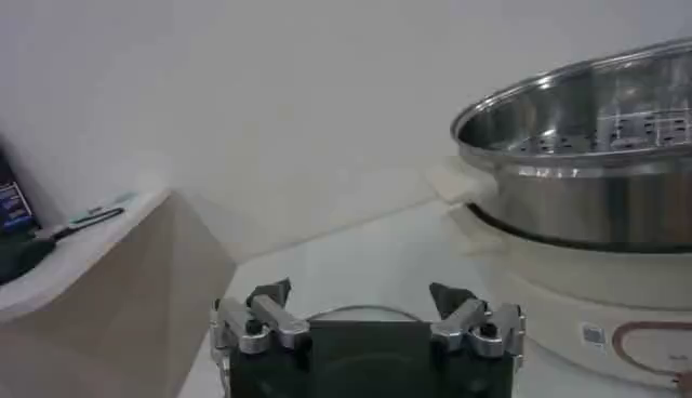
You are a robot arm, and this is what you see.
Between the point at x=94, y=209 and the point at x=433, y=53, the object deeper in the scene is the point at x=94, y=209.
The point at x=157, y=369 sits 0.919 m from the camera.
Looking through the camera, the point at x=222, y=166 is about 0.714 m away.
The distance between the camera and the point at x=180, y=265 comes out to 0.805 m.
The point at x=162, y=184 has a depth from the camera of 0.731 m.
